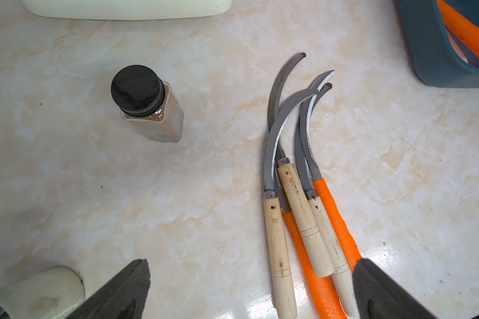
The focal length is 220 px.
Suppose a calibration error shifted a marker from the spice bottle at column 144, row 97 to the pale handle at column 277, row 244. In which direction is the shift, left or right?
Right
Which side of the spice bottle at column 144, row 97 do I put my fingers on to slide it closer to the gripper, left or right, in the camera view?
Left
